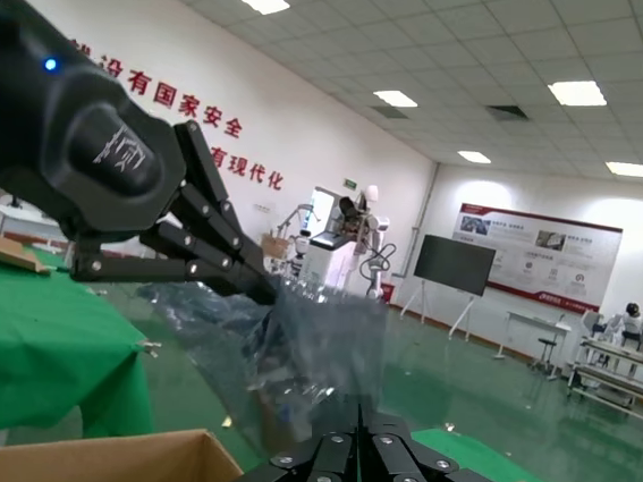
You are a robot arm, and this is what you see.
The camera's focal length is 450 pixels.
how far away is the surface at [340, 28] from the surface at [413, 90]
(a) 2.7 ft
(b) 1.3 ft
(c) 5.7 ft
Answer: (c)
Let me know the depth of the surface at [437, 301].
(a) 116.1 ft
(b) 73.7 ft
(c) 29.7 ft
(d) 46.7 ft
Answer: (c)
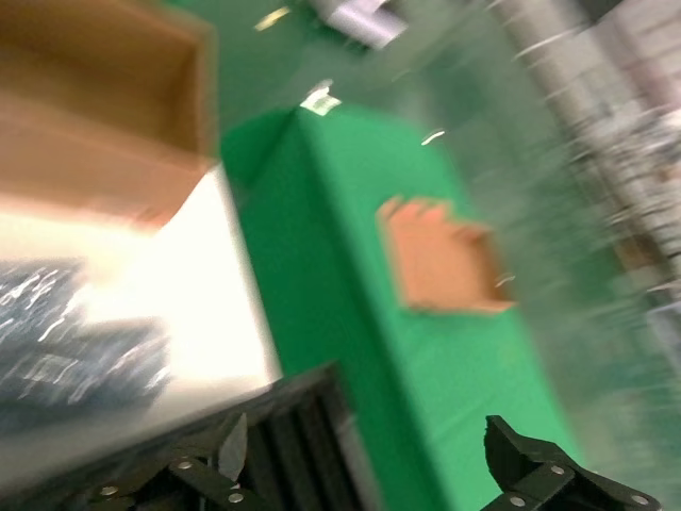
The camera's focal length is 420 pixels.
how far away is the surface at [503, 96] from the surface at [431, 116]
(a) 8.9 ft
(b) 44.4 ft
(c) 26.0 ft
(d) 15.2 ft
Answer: (a)
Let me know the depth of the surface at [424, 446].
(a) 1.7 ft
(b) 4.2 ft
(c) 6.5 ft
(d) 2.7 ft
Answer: (d)
